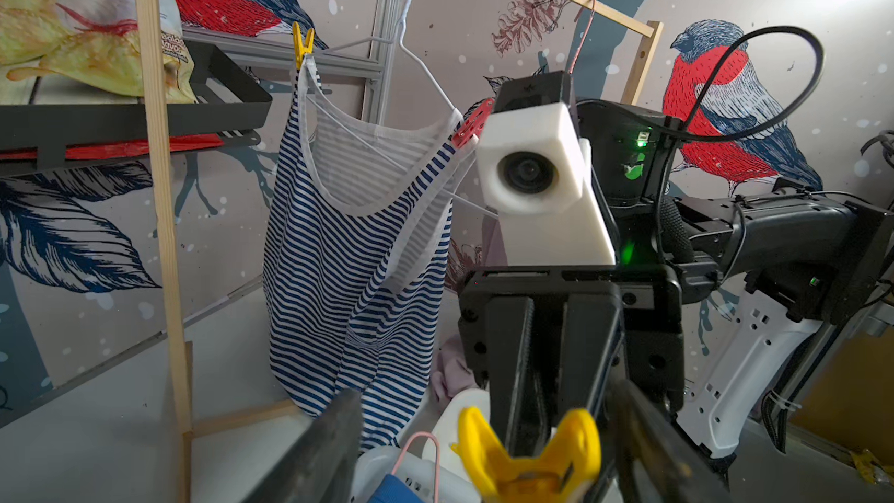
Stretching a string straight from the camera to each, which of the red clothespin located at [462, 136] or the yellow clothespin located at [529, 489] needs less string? the yellow clothespin
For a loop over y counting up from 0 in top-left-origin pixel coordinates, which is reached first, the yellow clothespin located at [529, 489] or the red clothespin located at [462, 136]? the red clothespin
